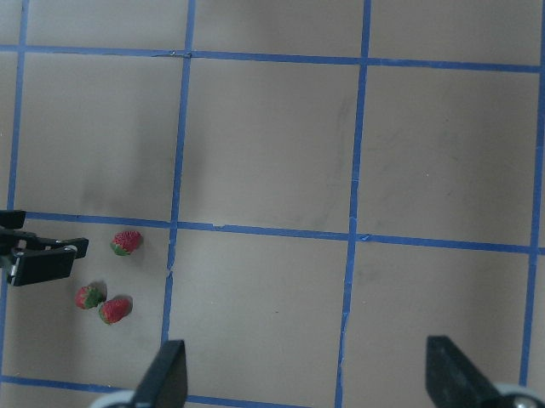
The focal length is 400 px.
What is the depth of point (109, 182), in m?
0.550
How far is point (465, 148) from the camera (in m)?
0.522
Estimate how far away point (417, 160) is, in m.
0.526
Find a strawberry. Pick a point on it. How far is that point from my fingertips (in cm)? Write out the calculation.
Where the fingertips would meet: at (303, 347), depth: about 16.0 cm
Strawberry: at (125, 241), depth: about 52.1 cm
Ahead = object depth - fingertip depth = 52.1 - 16.0 = 36.1 cm
Right of the fingertips: about -20.7 cm
Down from the fingertips: about -1.0 cm
Distance = sqrt(ahead^2 + right^2 + down^2) = sqrt(36.1^2 + (-20.7)^2 + (-1.0)^2) = 41.6 cm
